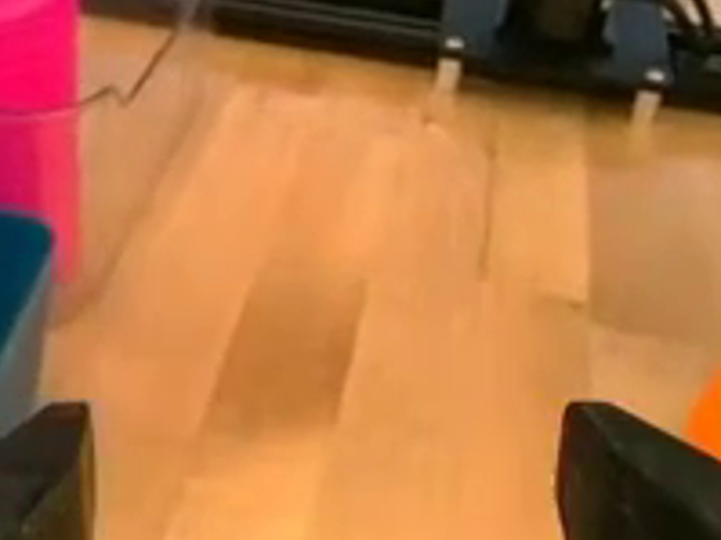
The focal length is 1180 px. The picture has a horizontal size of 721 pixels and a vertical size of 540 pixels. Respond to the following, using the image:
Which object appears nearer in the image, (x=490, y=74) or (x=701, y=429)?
(x=701, y=429)

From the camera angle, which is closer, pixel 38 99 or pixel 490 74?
pixel 38 99

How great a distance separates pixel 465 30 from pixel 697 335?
0.236m

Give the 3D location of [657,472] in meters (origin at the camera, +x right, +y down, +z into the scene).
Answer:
(0.022, 0.015, 0.092)

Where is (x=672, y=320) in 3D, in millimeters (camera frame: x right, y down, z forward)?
(128, 21, 511)

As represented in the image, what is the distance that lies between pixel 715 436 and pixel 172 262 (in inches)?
8.91

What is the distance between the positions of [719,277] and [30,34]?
1.047 ft

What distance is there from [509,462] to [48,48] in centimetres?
21.8

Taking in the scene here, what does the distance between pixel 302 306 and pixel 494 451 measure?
101mm

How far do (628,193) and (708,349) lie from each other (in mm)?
112

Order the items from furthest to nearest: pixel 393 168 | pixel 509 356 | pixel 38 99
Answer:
pixel 393 168
pixel 509 356
pixel 38 99

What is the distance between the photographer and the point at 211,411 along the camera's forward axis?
16.96 inches

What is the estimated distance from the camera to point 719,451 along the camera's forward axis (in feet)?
1.285

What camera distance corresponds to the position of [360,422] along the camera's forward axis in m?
0.437

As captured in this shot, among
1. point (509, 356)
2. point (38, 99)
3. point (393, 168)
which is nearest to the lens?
point (38, 99)

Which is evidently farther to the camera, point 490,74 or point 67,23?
point 490,74

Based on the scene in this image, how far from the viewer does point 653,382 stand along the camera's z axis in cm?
47.7

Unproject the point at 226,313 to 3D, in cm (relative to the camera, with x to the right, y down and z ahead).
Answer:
(-5.6, 1.8, 47.6)

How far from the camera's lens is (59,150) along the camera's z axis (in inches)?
16.24

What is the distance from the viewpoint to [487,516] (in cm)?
40.9

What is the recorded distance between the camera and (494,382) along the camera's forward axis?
18.27 inches

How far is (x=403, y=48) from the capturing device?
2.177 feet

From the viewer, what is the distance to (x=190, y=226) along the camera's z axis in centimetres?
51.8
